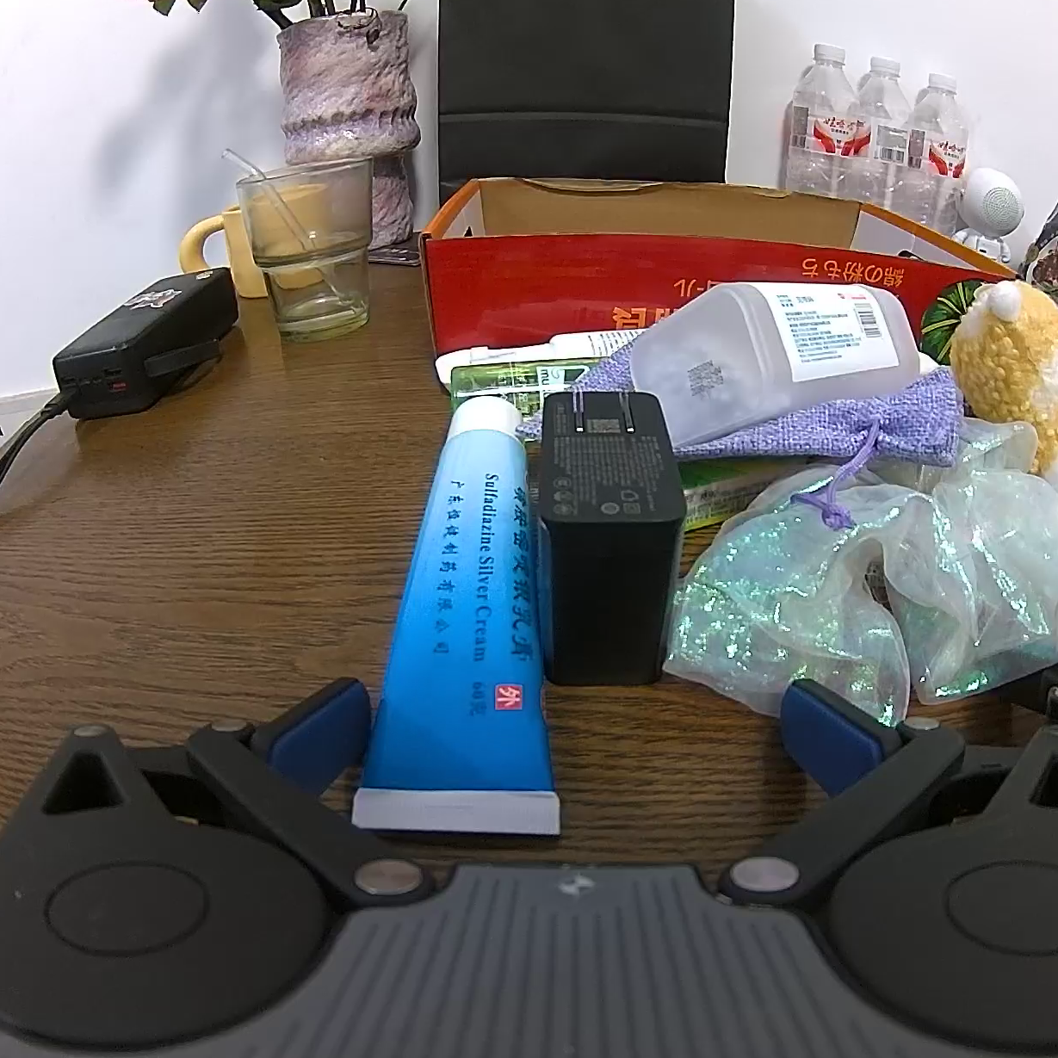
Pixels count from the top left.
For someone facing the camera, would it be right to tell them the purple pouch is on their right compared to the blue cream tube?
Answer:
no
If I tell someone standing where the camera is to look right of the purple pouch to find the blue cream tube, is that correct advice?
Answer:
no
